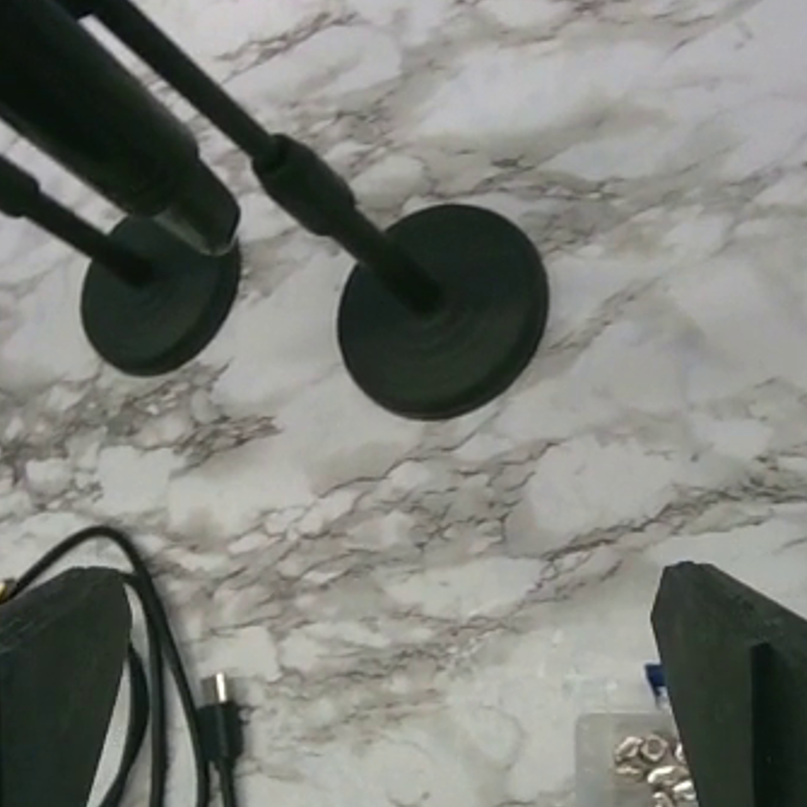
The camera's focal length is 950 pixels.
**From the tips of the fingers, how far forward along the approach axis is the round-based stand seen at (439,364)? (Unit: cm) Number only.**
24.2

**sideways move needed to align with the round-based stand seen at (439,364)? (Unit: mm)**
right by 13

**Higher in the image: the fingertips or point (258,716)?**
the fingertips

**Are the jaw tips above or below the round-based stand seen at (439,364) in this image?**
below

